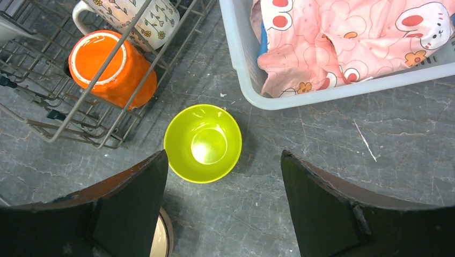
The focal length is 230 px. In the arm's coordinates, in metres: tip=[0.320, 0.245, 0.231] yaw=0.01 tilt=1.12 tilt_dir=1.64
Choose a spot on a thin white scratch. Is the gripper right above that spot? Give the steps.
Thin white scratch: pixel (365, 142)
Spot straight below the gripper: (244, 171)
Offset right in the picture: about 0.182 m
Offset up in the picture: about 0.042 m
Picture right, in the arm's axes = (cos(yaw), sin(yaw)) = (cos(0.01), sin(0.01)) = (1.000, 0.010)
Picture up, in the arm's axes = (-sin(yaw), cos(yaw)) = (-0.010, 1.000)
Move = offset right * picture right + offset up * picture up = 0.182 * (1.000, 0.010) + 0.042 * (-0.010, 1.000) = (0.182, 0.044) m
New position = tip + move = (0.320, 0.245) + (0.182, 0.044) = (0.502, 0.289) m
Distance to move = sqrt(0.182^2 + 0.044^2) = 0.187 m
Lined up (within 0.02 m)? 0.187 >= 0.02, so no
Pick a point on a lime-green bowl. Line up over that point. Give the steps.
Lime-green bowl: pixel (203, 136)
Spot straight below the gripper: (244, 171)
Offset right in the picture: about -0.064 m
Offset up in the picture: about 0.057 m
Picture right, in the arm's axes = (cos(yaw), sin(yaw)) = (cos(0.01), sin(0.01)) = (1.000, 0.010)
Picture up, in the arm's axes = (-sin(yaw), cos(yaw)) = (-0.010, 1.000)
Move = offset right * picture right + offset up * picture up = -0.064 * (1.000, 0.010) + 0.057 * (-0.010, 1.000) = (-0.065, 0.056) m
New position = tip + move = (0.320, 0.245) + (-0.065, 0.056) = (0.255, 0.301) m
Distance to move = sqrt((-0.065)^2 + 0.056^2) = 0.086 m
Lined up to begin with (within 0.02 m)? 0.086 >= 0.02, so no
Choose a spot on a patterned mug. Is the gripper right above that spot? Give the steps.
Patterned mug: pixel (160, 18)
Spot straight below the gripper: (244, 171)
Offset right in the picture: about -0.109 m
Offset up in the picture: about 0.212 m
Picture right, in the arm's axes = (cos(yaw), sin(yaw)) = (cos(0.01), sin(0.01)) = (1.000, 0.010)
Picture up, in the arm's axes = (-sin(yaw), cos(yaw)) = (-0.010, 1.000)
Move = offset right * picture right + offset up * picture up = -0.109 * (1.000, 0.010) + 0.212 * (-0.010, 1.000) = (-0.111, 0.211) m
New position = tip + move = (0.320, 0.245) + (-0.111, 0.211) = (0.209, 0.456) m
Distance to move = sqrt((-0.111)^2 + 0.211^2) = 0.238 m
Lined up (within 0.02 m)? 0.238 >= 0.02, so no
